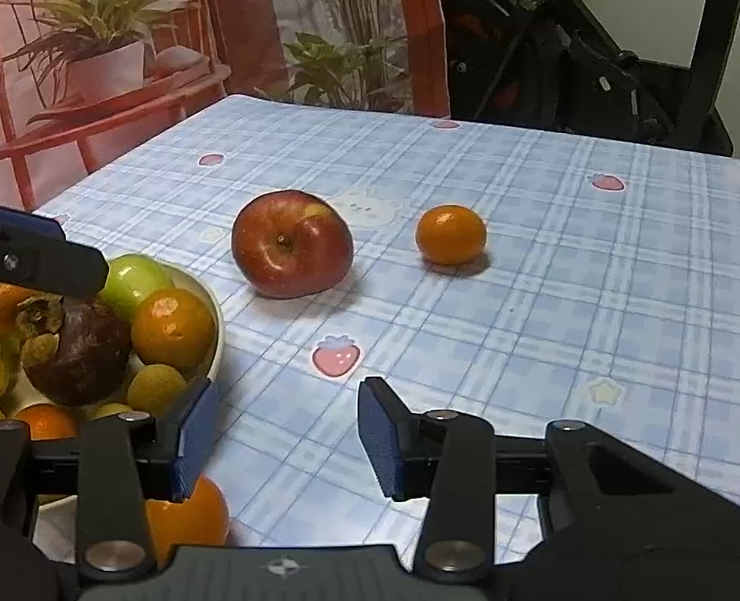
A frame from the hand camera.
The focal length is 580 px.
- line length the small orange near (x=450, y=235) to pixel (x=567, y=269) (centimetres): 7.3
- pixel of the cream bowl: (x=220, y=342)
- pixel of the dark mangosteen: (x=80, y=346)
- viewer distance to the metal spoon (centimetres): not found
